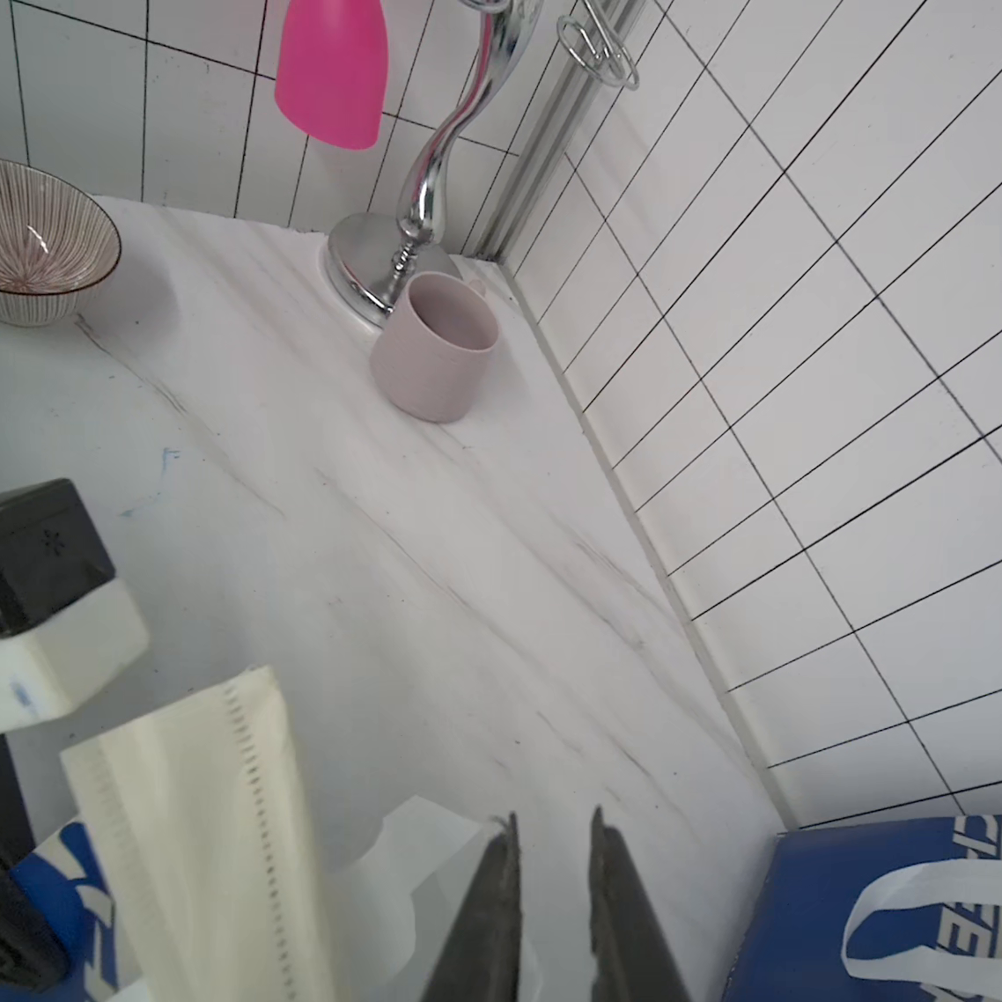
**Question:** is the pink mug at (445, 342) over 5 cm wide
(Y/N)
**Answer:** Y

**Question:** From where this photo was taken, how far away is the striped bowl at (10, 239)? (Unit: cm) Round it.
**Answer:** 41 cm

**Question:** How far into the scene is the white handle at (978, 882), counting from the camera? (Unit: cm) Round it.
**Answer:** 35 cm

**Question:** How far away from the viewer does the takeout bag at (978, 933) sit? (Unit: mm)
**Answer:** 335 mm

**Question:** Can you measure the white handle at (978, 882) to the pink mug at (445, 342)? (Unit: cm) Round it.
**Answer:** 51 cm

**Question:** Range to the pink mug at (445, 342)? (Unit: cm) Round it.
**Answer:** 50 cm

